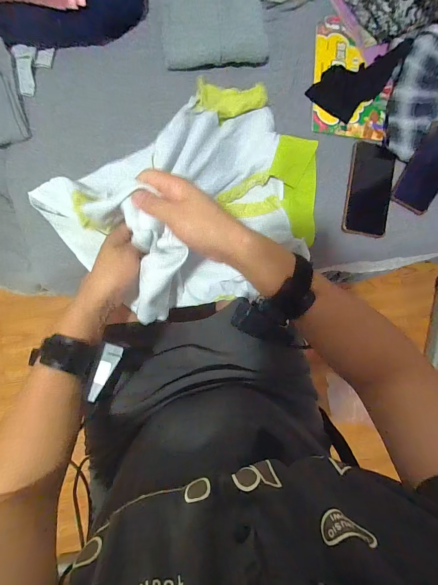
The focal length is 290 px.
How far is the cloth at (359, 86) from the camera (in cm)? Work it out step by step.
Edges: (331, 116), (410, 38)
True size parallel to the image plane ~ 19.8 cm
Apparent size = sqrt((410 - 331)**2 + (116 - 38)**2) = 111 px
Depth = focal length * true size / apparent size = 290 * 19.8 / 111 = 51.7 cm
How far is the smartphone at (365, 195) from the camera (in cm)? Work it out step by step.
Edges: (376, 143), (362, 235)
True size parallel to the image plane ~ 16.7 cm
Apparent size = sqrt((376 - 362)**2 + (235 - 143)**2) = 93 px
Depth = focal length * true size / apparent size = 290 * 16.7 / 93 = 52.1 cm
